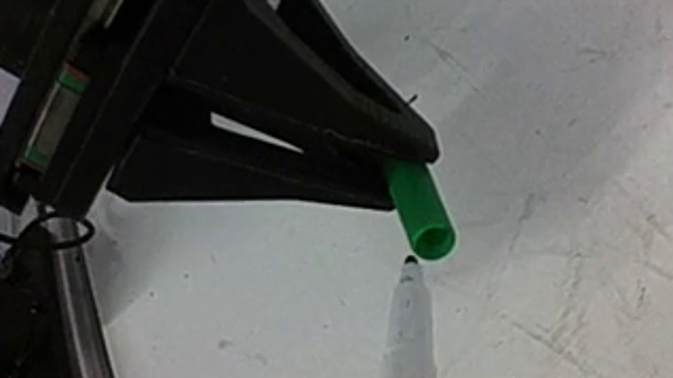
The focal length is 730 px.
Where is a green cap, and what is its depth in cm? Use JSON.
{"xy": [425, 218], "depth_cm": 16.9}
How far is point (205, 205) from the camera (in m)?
0.402
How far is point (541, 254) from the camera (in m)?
0.268
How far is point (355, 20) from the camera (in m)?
0.445
